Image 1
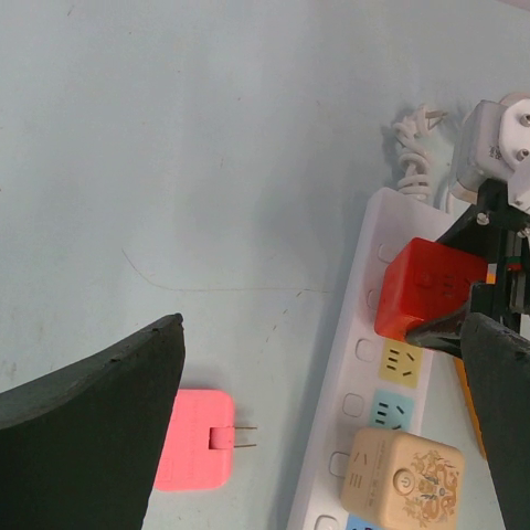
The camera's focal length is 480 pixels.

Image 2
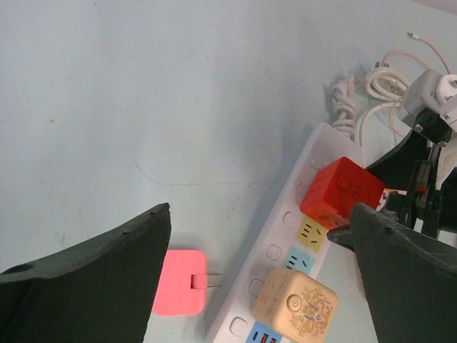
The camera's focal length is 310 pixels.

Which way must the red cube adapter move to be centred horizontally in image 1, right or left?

Left

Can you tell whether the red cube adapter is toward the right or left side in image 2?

Right

